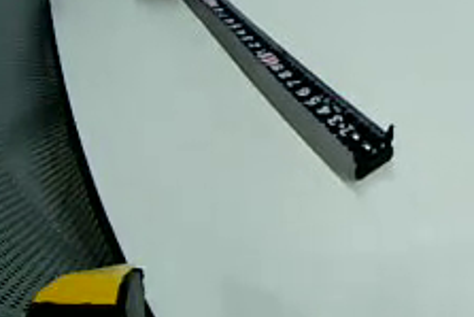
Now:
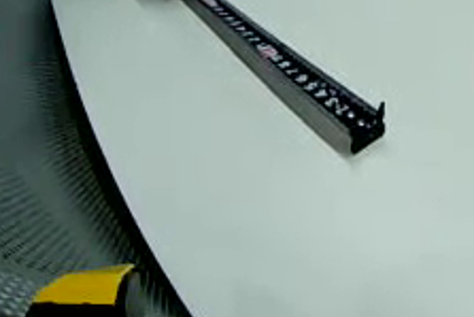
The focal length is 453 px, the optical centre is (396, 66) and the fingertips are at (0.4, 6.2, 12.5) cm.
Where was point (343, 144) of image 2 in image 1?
[347, 168]
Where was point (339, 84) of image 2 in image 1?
[343, 100]
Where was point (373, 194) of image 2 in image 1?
[376, 222]
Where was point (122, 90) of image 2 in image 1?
[113, 95]
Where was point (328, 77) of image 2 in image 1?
[332, 92]
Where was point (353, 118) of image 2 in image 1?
[359, 140]
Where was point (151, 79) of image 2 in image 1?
[144, 85]
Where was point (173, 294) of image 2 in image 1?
out of view
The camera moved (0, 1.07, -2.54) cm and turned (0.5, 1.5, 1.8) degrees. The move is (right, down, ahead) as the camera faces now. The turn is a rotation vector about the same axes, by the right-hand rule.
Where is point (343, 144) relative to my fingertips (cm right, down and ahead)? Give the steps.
Same point in image 1: (347, 168)
Lens distortion: small
Corrected for the turn = (347, 168) rotated by (-0.5, -1.5, -1.8) degrees = (338, 174)
Shift in y = 174 − 144 = 30 px
Pixels from centre = 174 − 66 = 108 px
Depth = (focal length × move down − pixels from centre × move ahead) / shift = (453 × 1.07 − 108 × (-2.54)) / 30 = (484.71 − (-274.32)) / 30 = 759.03 / 30 = 25.3 cm
Right of the camera = (x − centre x) × depth / focal length = (343 − 396) × 25.3 / 453 = -3.0 cm
Down from the camera = (y − centre y) × depth / focal length = (144 − 66) × 25.3 / 453 = 4.4 cm
From the fingertips = (right, down, depth) − fingertips = (-3.0, 4.4, 25.3) − (0.4, 6.2, 12.5) = (-3.4, -1.8, 12.8) cm
Between the fingers? no
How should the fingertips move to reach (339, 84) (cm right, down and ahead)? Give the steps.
Same point in image 1: (343, 100)
Lens distortion: small
Corrected for the turn = (343, 100) rotated by (-0.5, -1.5, -1.8) degrees = (332, 106)
Shift in y = 106 − 84 = 22 px
Pixels from centre = 106 − 66 = 40 px
Depth = (focal length × move down − pixels from centre × move ahead) / shift = (453 × 1.07 − 40 × (-2.54)) / 22 = (484.71 − (-101.6)) / 22 = 586.31 / 22 = 26.7 cm
Right of the camera = (x − centre x) × depth / focal length = (339 − 396) × 26.7 / 453 = -3.4 cm
Down from the camera = (y − centre y) × depth / focal length = (84 − 66) × 26.7 / 453 = 1.1 cm
From the fingertips = (right, down, depth) − fingertips = (-3.4, 1.1, 26.7) − (0.4, 6.2, 12.5) = (-3.8, -5.1, 14.2) cm
Between the fingers? no
